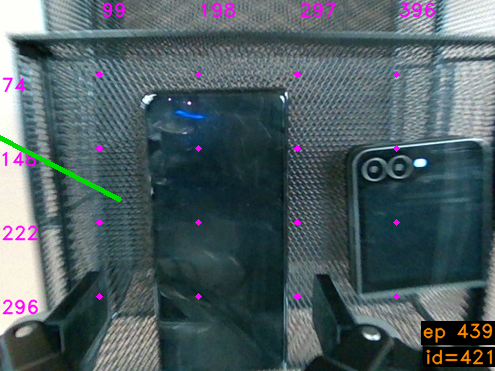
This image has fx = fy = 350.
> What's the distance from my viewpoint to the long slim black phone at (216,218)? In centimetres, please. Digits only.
17.7
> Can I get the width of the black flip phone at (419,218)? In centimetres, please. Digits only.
7.7
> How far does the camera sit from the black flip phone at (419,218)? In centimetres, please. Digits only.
18.3
